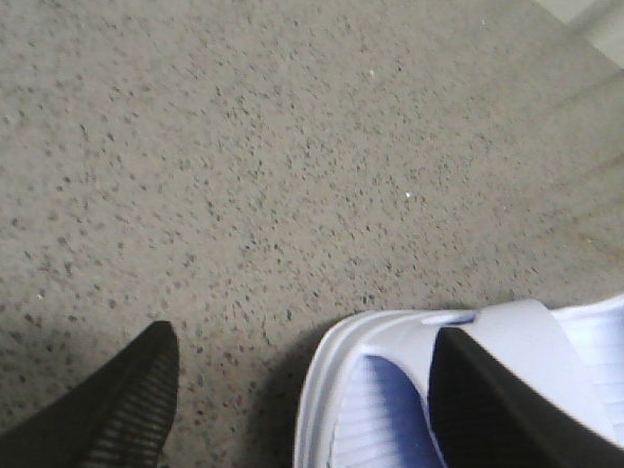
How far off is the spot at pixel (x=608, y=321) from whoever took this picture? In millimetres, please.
About 261 millimetres.
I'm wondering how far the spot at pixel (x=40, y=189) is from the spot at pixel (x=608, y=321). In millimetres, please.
About 257 millimetres.
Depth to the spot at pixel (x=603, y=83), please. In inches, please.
About 22.6 inches.
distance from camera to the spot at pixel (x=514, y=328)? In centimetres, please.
About 21.2 centimetres.
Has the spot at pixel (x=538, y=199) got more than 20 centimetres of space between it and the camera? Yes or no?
Yes.
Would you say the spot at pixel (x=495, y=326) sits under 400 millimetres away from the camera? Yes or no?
Yes.
